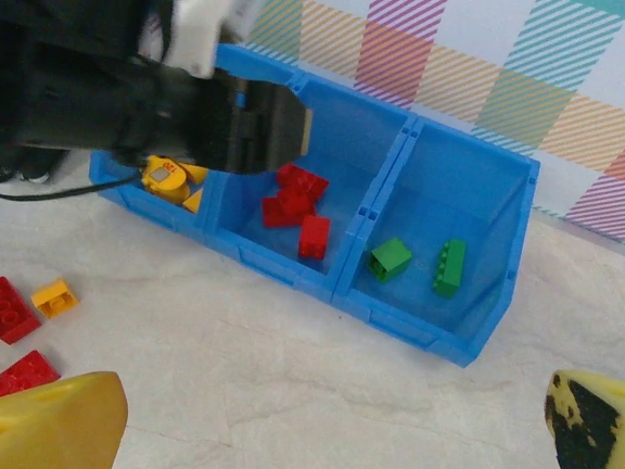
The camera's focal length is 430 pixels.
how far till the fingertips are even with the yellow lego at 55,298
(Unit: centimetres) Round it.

28

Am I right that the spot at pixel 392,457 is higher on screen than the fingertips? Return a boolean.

false

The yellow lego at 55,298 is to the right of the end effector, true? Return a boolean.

false

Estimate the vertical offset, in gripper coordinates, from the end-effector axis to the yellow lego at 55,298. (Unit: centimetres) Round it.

down by 17

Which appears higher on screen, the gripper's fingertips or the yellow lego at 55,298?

the yellow lego at 55,298

